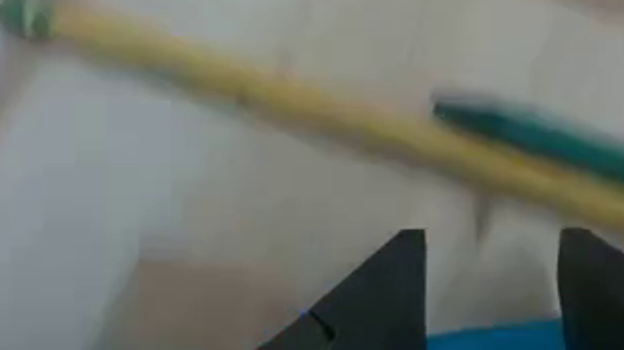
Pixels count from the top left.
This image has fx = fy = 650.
How far off is the spot at (401, 346) from whoever took this picture in meters? Roughly is fine.
Answer:
Somewhere near 0.08 m.
What distance separates the spot at (478, 85) from the camera in meters? Roughly is fine.
Answer:
Somewhere near 0.12 m.
Checking: how far is the spot at (284, 83) from my camera right now in meters? Roughly is fine.
Answer:
It's about 0.12 m away.
whats closer to the camera the spot at (417, 196) or the spot at (325, 316)
Answer:
Going with the spot at (325, 316).
Range to the spot at (93, 133) in meters? Roughly is fine.
Answer:
Its depth is about 0.13 m.
